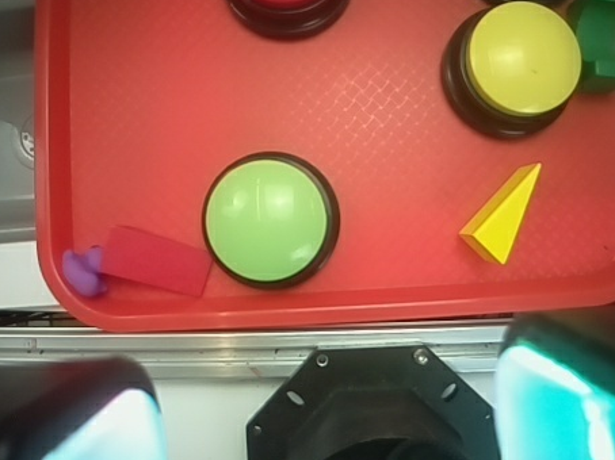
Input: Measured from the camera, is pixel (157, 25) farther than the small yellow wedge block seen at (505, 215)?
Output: yep
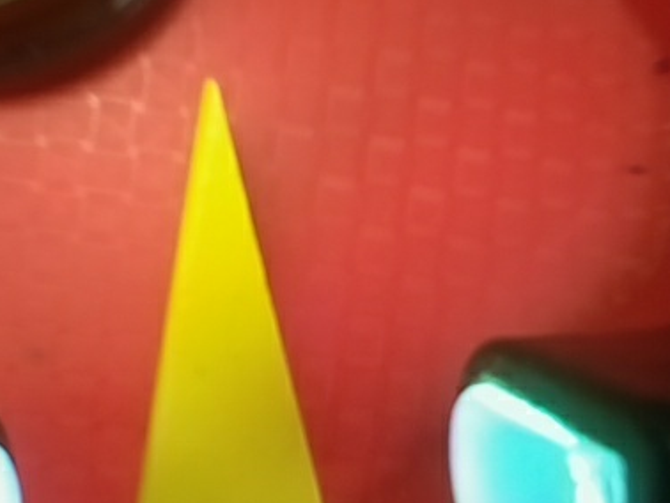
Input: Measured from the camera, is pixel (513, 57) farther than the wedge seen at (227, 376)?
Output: yep
